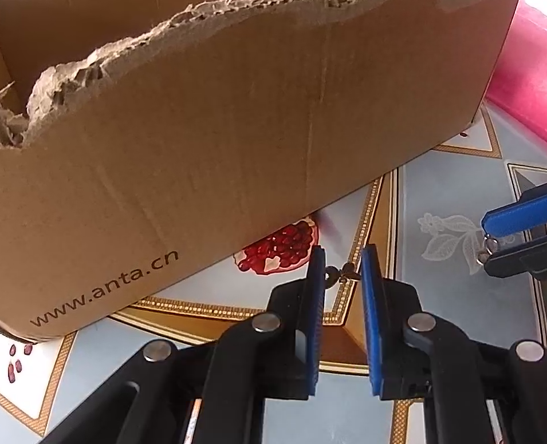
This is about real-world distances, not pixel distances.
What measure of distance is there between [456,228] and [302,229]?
7.9 cm

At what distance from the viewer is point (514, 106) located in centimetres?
23.8

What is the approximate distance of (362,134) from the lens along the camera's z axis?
0.144 metres

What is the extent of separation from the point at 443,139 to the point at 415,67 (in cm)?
8.3

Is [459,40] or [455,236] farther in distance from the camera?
[455,236]

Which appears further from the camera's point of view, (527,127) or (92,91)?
(527,127)

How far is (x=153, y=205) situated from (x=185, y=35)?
0.188 ft

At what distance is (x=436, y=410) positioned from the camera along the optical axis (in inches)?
2.14

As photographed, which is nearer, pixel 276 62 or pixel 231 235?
pixel 276 62

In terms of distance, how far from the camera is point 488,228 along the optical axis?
15.2cm

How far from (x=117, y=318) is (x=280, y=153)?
10.3cm

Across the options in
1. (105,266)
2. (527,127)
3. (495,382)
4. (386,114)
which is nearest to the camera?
(495,382)

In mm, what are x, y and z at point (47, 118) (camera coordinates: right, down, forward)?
(-57, -22, 71)

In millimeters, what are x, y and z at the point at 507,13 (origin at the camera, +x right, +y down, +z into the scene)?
(120, -109, 130)

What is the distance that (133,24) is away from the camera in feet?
0.789

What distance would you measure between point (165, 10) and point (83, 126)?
0.229 metres

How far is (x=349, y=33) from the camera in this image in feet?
0.320

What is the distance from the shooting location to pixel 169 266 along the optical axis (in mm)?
142

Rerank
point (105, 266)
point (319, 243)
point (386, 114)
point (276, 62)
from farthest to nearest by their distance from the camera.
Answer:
point (319, 243), point (386, 114), point (105, 266), point (276, 62)

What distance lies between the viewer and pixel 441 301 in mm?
140

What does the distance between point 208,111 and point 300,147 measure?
0.045 metres

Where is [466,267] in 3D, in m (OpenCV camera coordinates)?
(0.090, 0.024, 0.149)

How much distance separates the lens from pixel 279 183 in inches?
5.51
